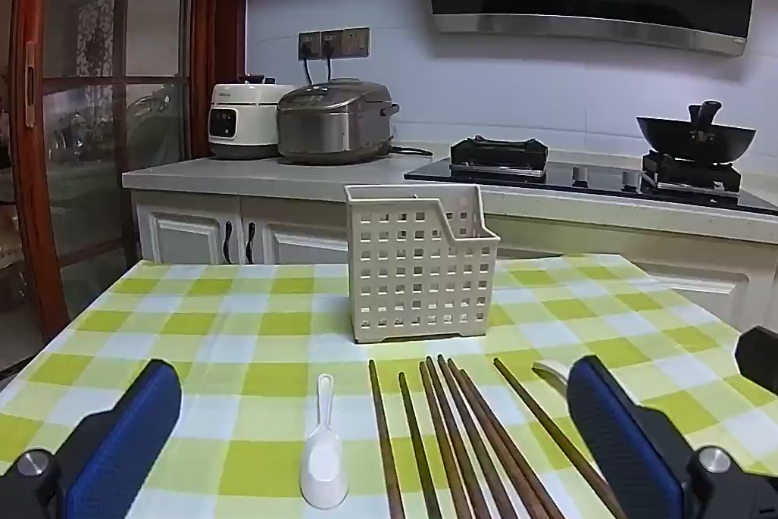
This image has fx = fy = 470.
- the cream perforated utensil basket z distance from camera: 450 mm
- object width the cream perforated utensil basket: 146 mm
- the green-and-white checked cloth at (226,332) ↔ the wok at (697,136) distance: 929 mm
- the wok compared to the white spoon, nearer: the white spoon
